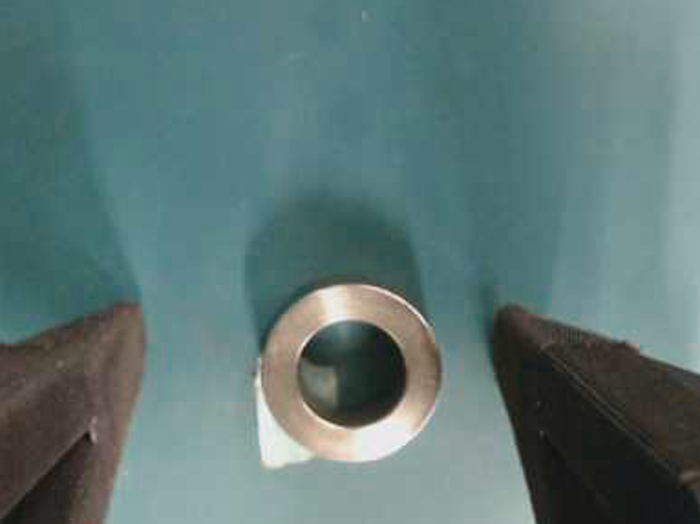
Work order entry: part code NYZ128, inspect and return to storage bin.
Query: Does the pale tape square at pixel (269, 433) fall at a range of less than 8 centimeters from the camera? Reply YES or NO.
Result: NO
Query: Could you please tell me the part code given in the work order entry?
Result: Part code NYZ128
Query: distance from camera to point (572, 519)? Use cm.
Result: Around 13.7 centimeters
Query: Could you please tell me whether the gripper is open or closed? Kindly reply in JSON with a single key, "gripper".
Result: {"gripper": "open"}
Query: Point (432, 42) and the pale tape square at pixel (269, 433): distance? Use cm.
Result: Around 5.6 centimeters
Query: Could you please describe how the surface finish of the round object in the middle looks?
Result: It has a smooth, shiny metallic finish with bright highlights.
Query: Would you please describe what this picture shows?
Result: A shiny metal ring sits on a blue-green surface beside a small pale scrap, with dark gripper fingers at the left and right edges.
